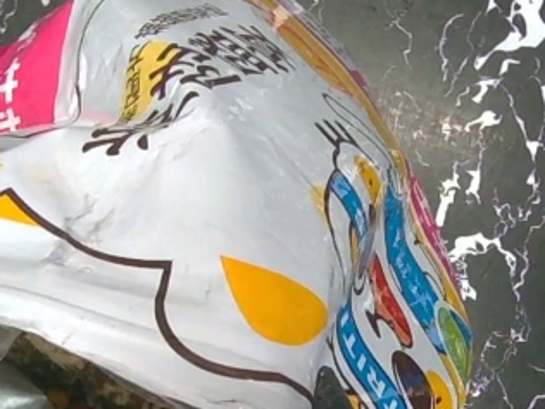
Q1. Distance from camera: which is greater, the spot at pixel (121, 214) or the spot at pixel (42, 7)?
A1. spot at pixel (42, 7)

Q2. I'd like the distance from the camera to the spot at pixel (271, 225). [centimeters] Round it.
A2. 13

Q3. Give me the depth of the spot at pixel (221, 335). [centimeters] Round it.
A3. 11

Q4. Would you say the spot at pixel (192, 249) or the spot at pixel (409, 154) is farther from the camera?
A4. spot at pixel (409, 154)

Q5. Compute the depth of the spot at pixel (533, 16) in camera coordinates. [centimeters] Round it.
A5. 42

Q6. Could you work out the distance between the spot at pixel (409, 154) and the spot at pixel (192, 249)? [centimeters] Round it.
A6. 32

